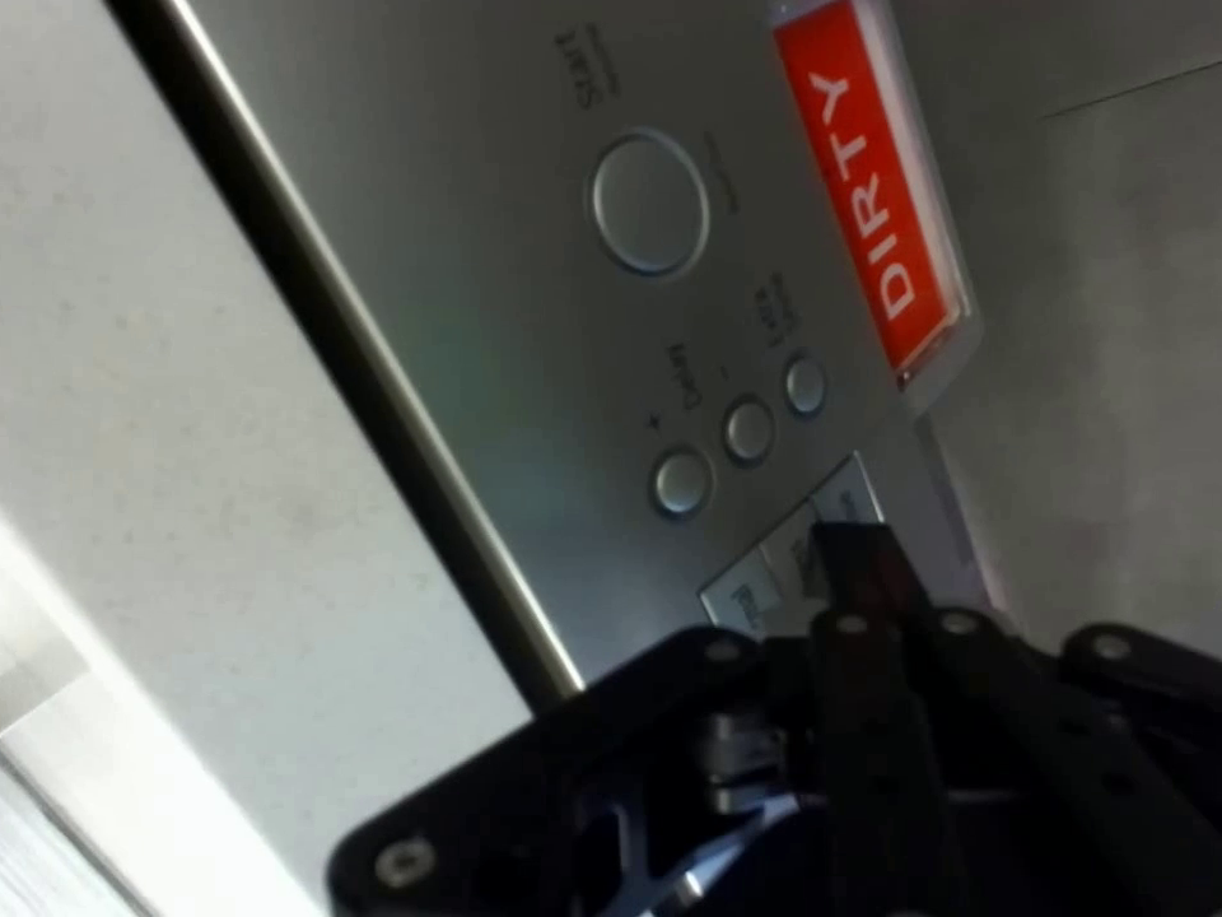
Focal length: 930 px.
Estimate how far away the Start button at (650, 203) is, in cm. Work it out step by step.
Real size: about 2.2 cm
Edges: (625, 135), (676, 274)
Apparent size = sqrt((676 - 625)^2 + (274 - 135)^2) = 148 px
Depth = focal length * real size / apparent size = 930 * 2.2 / 148 = 13.8 cm
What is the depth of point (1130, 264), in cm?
83.3
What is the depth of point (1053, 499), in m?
1.002
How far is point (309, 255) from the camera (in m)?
0.119
